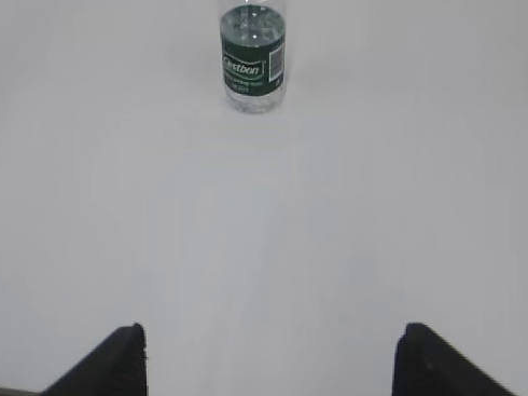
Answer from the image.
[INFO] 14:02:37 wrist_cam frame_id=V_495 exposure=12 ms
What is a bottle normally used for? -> It is used for holding liquids, such as drinking water.
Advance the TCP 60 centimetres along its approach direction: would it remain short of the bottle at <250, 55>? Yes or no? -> no
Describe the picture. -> A clear bottle with a green label stands on a plain white surface, with two dark gripper fingers at the bottom edge.
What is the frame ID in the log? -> The frame ID is V_495.
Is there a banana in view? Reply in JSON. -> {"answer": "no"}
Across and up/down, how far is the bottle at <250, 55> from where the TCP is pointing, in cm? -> 0.7 centimetres left; 2.2 centimetres up
